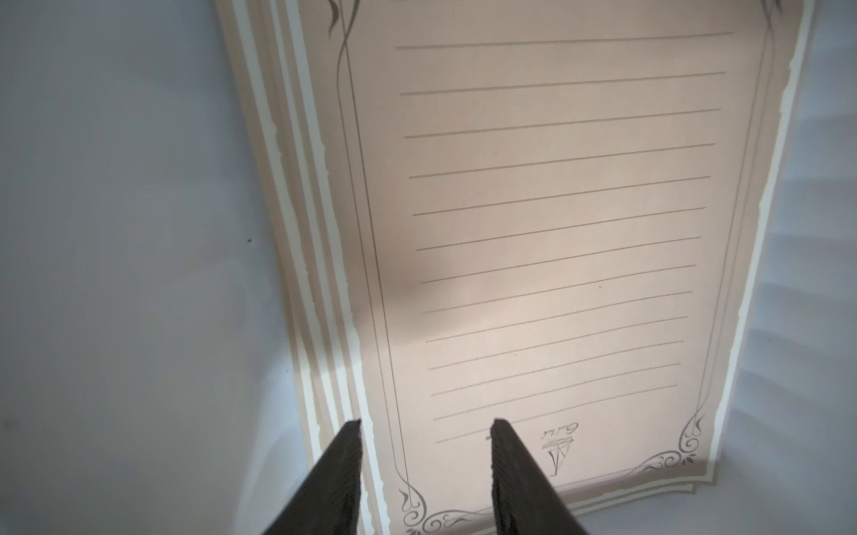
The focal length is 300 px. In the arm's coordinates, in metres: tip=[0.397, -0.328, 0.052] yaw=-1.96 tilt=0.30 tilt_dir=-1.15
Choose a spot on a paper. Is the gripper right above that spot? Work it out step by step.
Paper: pixel (513, 160)
Going straight down, the gripper lands at: (411, 377)
Offset right in the picture ~ 0.039 m
Offset up in the picture ~ 0.080 m
Picture right, in the arm's axes = (cos(yaw), sin(yaw)) = (cos(-1.96), sin(-1.96)) = (-0.379, -0.925)
Picture up, in the arm's axes = (-sin(yaw), cos(yaw)) = (0.925, -0.379)
Move = offset right * picture right + offset up * picture up = 0.039 * (-0.379, -0.925) + 0.080 * (0.925, -0.379) = (0.059, -0.066) m
Goal = tip + move = (0.397, -0.328) + (0.059, -0.066) = (0.456, -0.394) m
Distance to move = sqrt(0.059**2 + (-0.066)**2) = 0.089 m
Lined up (within 0.02 m)? 0.089 >= 0.02, so no
